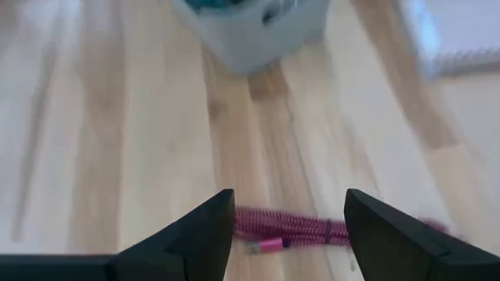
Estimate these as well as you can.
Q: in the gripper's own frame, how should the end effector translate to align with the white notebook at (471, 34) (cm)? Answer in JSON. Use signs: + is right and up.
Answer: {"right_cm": 19.2, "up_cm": 7.1}
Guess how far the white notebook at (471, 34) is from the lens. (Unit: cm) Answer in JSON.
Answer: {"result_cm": 26.7}
